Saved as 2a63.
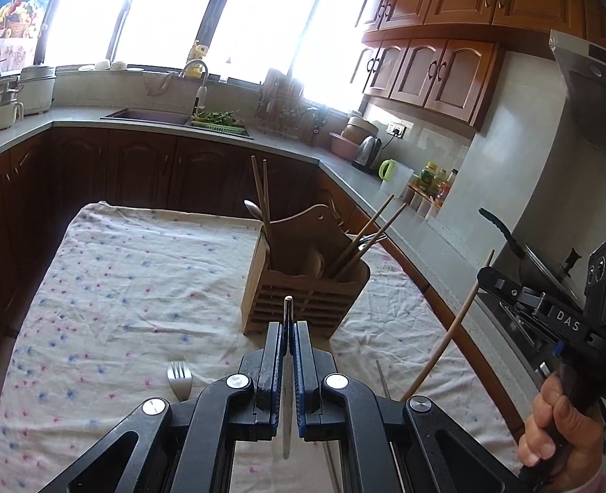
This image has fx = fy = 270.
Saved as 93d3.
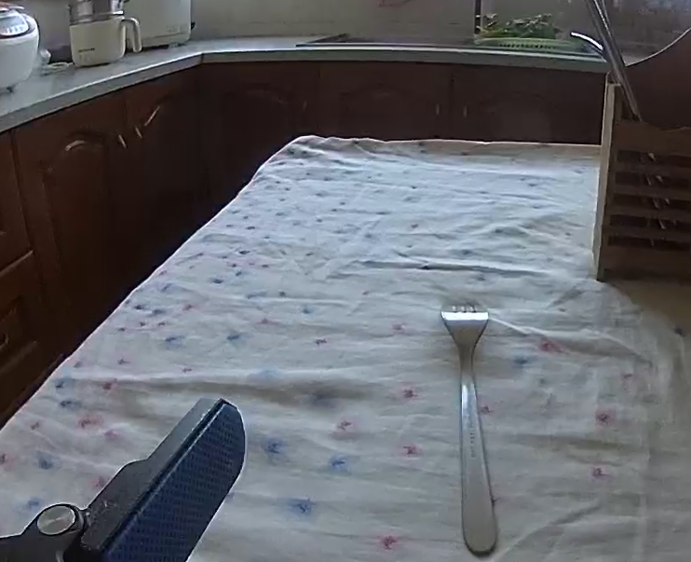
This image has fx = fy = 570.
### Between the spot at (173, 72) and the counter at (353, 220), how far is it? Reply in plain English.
I'd say 1122 mm.

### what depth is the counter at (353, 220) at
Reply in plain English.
The depth is 488 mm.

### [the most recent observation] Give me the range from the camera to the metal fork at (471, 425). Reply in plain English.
About 262 mm.

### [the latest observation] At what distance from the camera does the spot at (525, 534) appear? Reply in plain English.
Roughly 202 mm from the viewpoint.

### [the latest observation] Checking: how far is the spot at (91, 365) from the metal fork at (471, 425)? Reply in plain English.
Around 217 mm.

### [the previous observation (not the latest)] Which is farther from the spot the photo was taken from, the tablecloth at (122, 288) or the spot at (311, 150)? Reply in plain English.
Probably the spot at (311, 150).

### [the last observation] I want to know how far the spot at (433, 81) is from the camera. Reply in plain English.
1351 mm, roughly.

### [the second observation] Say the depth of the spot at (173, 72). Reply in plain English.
1389 mm.

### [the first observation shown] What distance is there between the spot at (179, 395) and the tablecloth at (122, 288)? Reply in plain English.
The distance is about 194 mm.

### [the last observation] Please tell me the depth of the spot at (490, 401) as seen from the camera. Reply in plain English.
The depth is 275 mm.

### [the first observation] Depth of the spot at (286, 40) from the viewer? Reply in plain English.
1541 mm from the camera.

